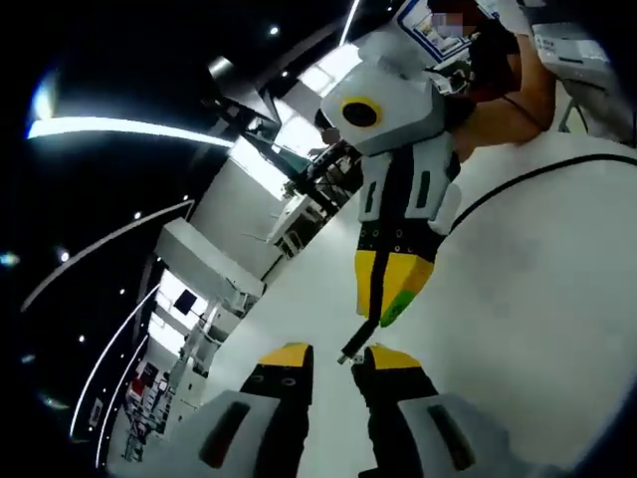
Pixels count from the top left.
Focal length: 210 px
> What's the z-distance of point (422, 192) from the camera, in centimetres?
I'd estimate 11.7 centimetres.
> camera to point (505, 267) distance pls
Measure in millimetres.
Around 127 millimetres.
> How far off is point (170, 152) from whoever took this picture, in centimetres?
Roughly 231.2 centimetres from the viewpoint.
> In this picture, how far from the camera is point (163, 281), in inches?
Looks like 179.2 inches.
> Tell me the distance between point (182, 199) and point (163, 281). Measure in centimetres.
Roughly 280.6 centimetres in a straight line.
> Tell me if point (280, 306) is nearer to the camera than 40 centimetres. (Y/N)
N
